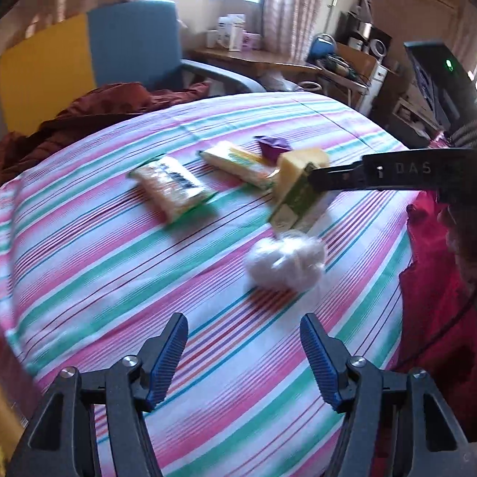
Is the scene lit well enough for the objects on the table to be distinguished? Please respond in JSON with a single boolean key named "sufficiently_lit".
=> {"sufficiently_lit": true}
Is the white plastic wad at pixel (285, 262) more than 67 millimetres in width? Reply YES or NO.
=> NO
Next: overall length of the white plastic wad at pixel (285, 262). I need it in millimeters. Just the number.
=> 66
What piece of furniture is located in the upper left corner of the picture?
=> It is a chair with a yellow and blue backrest.
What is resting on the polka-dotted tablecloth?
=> The tablecloth is striped rather than polka-dotted, and several small packages and a crumpled whitish wad rest on it.
